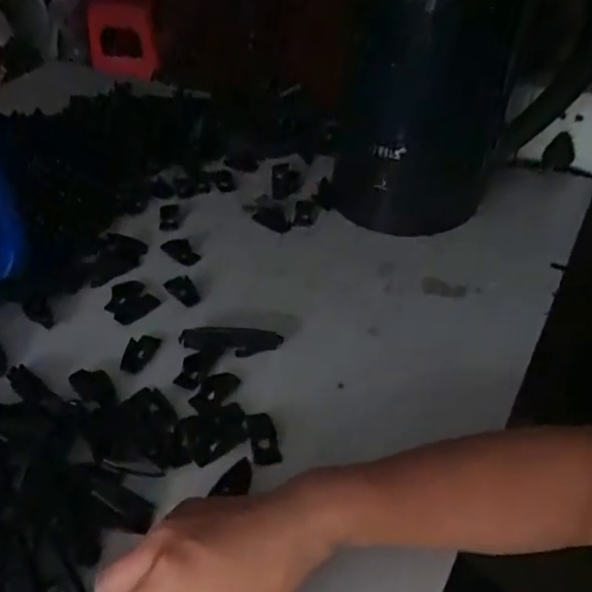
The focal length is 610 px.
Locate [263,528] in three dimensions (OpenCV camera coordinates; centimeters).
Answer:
(-1.7, 11.9, 30.3)

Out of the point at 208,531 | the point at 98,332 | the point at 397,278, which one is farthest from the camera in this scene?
the point at 397,278

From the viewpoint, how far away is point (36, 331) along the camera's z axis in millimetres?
503

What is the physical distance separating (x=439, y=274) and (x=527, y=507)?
0.881 feet

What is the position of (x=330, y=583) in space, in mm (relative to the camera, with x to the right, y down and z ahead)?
(20, 162, 336)

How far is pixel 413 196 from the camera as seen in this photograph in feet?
2.137

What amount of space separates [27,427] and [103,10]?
450 millimetres

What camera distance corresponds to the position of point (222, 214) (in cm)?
62.7

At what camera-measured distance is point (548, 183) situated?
0.698 m

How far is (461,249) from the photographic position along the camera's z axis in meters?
0.604

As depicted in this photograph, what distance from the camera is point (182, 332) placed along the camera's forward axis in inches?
19.75

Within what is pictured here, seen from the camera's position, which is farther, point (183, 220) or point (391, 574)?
point (183, 220)

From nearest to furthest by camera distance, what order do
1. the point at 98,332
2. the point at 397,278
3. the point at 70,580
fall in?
1. the point at 70,580
2. the point at 98,332
3. the point at 397,278

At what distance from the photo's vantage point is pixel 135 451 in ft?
1.338

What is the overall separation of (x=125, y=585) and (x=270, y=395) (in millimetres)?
192

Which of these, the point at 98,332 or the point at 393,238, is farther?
the point at 393,238

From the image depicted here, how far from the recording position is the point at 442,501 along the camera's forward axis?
1.136 feet

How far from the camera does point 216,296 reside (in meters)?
0.540

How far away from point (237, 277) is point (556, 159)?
381 mm

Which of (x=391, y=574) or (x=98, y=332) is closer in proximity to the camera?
(x=391, y=574)

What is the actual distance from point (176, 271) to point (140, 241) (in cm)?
6.7

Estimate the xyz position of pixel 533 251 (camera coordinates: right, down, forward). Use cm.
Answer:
(22.3, -4.1, 61.0)

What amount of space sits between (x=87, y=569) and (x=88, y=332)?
0.216 metres
